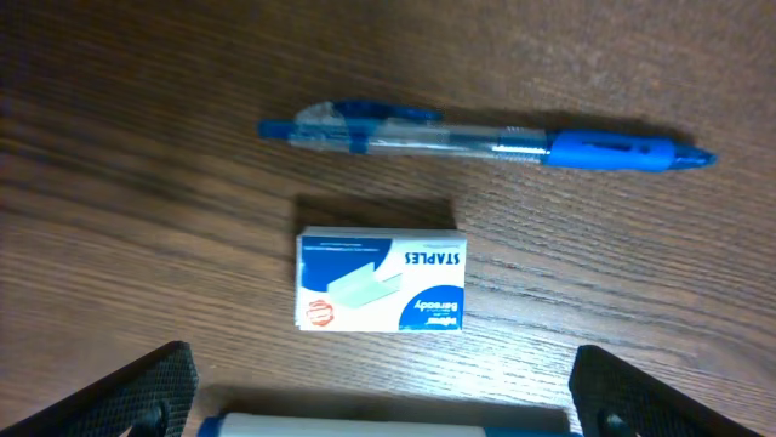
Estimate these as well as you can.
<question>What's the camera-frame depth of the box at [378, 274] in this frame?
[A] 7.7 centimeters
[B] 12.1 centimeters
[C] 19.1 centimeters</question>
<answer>[B] 12.1 centimeters</answer>
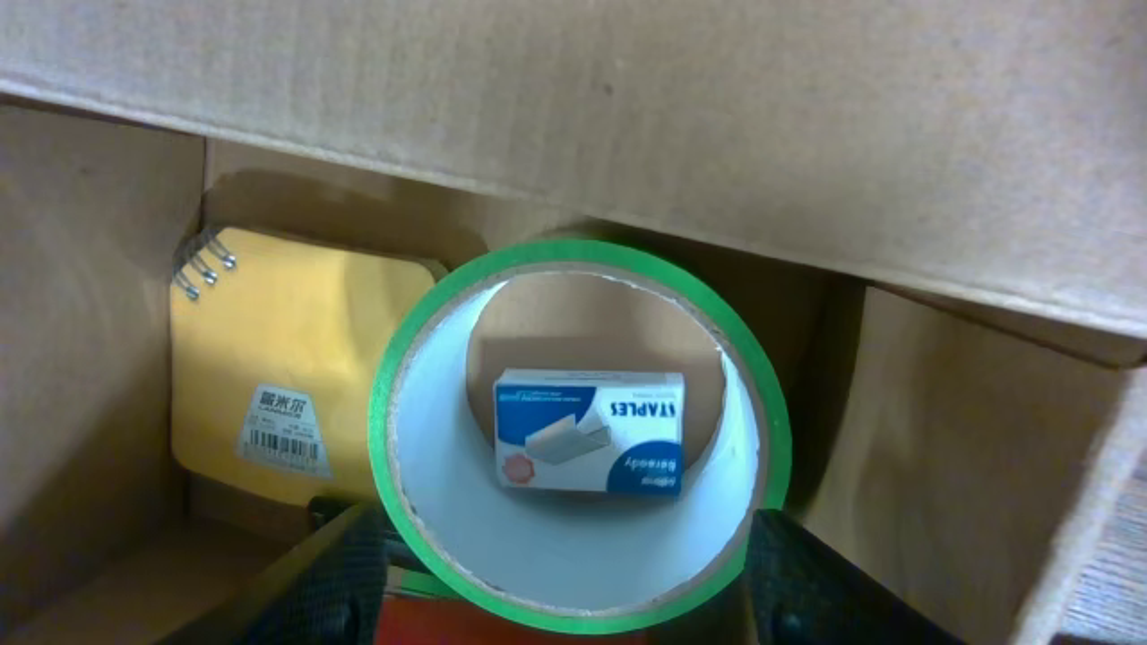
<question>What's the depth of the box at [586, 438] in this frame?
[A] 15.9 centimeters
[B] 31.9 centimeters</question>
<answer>[A] 15.9 centimeters</answer>
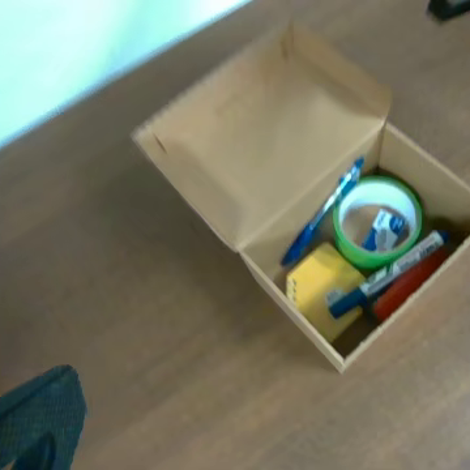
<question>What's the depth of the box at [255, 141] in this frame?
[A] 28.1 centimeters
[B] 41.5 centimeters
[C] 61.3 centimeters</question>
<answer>[B] 41.5 centimeters</answer>
